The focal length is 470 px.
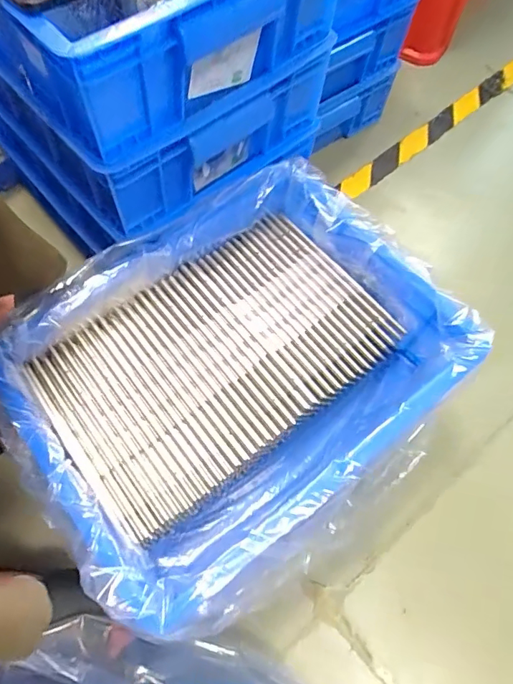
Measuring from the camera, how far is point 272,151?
0.59 metres

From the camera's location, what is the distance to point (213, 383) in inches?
18.92

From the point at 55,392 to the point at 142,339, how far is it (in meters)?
0.10

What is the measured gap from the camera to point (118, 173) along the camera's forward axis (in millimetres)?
434

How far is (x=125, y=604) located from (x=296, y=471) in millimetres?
215

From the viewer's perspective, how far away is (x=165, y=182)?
48.9cm

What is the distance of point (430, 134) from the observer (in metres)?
0.93

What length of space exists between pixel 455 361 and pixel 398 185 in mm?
460

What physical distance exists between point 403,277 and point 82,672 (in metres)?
0.50

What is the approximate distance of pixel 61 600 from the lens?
454 millimetres

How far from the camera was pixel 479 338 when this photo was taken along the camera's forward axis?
1.542 ft

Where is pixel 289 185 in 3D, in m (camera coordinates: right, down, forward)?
(0.037, -0.181, 0.555)

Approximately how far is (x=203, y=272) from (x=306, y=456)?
0.769 feet

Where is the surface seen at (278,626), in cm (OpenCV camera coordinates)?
(2.4, 31.6, 52.1)

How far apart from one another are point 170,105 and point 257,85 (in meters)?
0.11

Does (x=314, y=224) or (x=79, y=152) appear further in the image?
(x=314, y=224)

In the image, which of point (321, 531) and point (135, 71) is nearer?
point (135, 71)

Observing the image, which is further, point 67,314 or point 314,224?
point 314,224

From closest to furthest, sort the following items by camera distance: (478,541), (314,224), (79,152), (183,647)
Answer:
(79,152), (183,647), (314,224), (478,541)

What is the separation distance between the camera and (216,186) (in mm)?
548

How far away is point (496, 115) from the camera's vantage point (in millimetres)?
919

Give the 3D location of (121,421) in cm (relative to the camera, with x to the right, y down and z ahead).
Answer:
(-13.4, 7.8, 45.7)

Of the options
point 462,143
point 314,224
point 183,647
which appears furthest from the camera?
point 462,143
